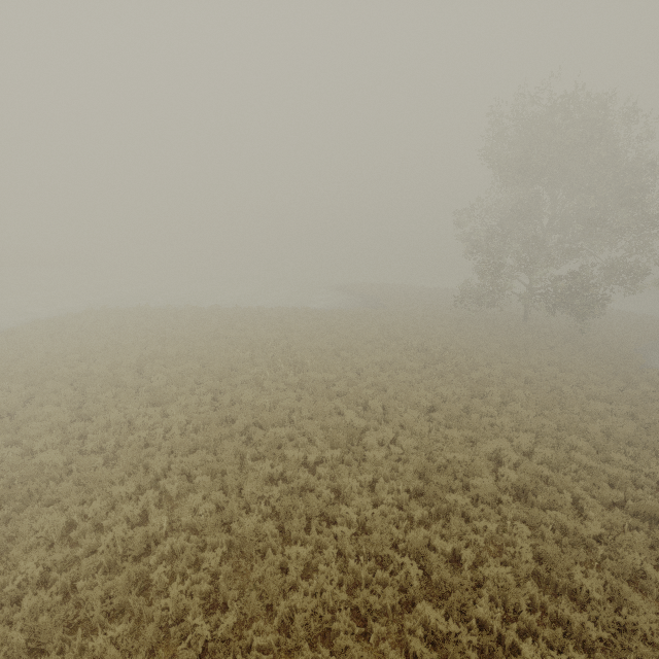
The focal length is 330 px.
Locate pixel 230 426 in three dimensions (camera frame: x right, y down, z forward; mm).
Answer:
(-3435, 3364, 11391)

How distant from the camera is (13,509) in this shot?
7.91 m

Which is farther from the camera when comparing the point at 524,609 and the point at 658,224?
the point at 658,224

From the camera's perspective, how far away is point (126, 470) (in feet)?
30.2

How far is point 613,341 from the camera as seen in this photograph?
25188 mm

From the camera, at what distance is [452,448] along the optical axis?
1092 cm

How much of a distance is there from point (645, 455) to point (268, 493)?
12601 millimetres

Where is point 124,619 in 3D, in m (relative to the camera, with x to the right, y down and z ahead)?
(-3.65, 5.15, 5.86)

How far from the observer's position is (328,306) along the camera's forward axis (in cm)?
3362

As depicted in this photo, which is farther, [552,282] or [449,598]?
[552,282]

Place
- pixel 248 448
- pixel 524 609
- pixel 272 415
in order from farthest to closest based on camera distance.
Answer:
pixel 272 415 → pixel 248 448 → pixel 524 609

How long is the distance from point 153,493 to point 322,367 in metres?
9.52

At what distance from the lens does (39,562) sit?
253 inches

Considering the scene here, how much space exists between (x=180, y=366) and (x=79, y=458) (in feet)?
21.9

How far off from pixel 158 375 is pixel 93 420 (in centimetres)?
300

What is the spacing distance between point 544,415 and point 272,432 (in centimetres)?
1157

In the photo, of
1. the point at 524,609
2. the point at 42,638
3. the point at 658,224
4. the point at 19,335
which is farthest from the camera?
the point at 658,224

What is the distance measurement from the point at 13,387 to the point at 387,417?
48.5 ft

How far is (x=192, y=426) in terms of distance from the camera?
1149 cm

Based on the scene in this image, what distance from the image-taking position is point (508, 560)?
749cm

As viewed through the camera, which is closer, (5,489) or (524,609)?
(524,609)
